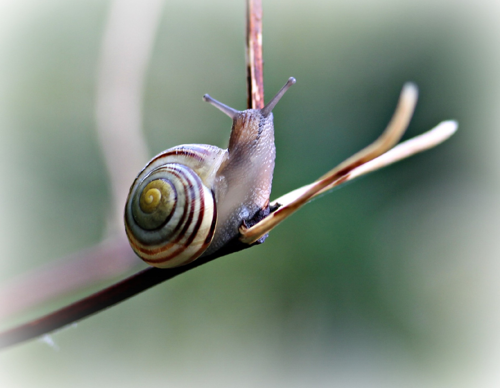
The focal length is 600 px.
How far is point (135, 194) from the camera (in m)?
0.094
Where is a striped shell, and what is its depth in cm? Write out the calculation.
Pixel: (174, 205)
Edge pixels: (152, 264), (197, 144)
Apparent size = sqrt((197 - 152)^2 + (264 - 144)^2) = 128 px
Actual size ≈ 2.0 cm
Depth = focal length * actual size / apparent size = 600 * 2.0 / 128 = 9.4 cm
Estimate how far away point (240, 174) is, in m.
0.109
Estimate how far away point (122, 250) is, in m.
0.109
